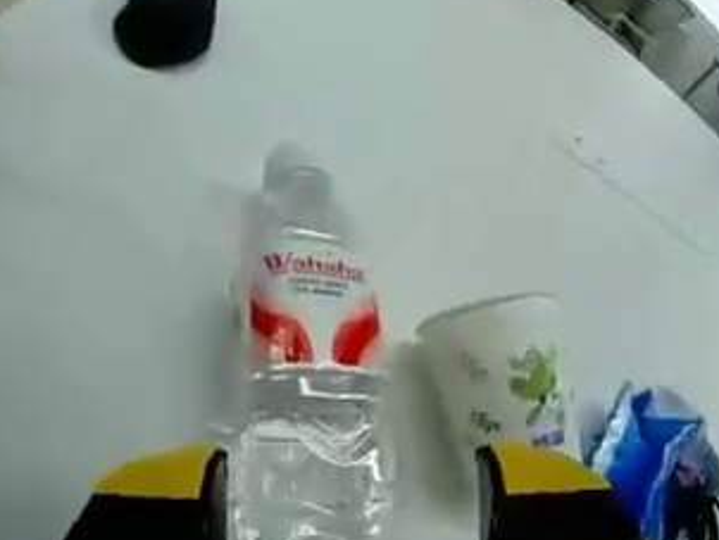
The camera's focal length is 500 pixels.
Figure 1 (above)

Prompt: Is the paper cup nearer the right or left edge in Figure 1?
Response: Right

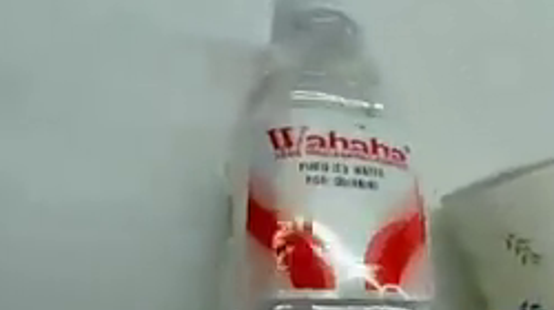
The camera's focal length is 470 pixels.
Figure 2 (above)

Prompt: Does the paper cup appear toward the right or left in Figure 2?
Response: Right

